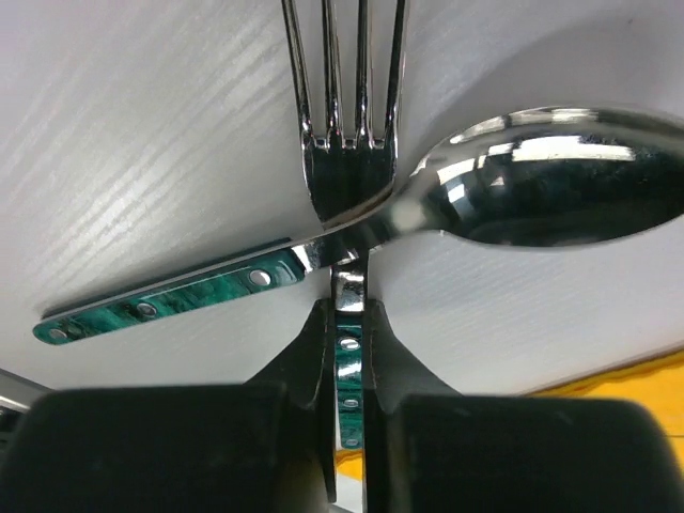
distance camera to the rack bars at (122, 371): no rack bars in view
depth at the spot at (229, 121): 10.1 cm
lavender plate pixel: not in this picture
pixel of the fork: (351, 173)
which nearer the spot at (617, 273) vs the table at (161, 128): the table at (161, 128)
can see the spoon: yes
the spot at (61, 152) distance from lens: 10.9 cm
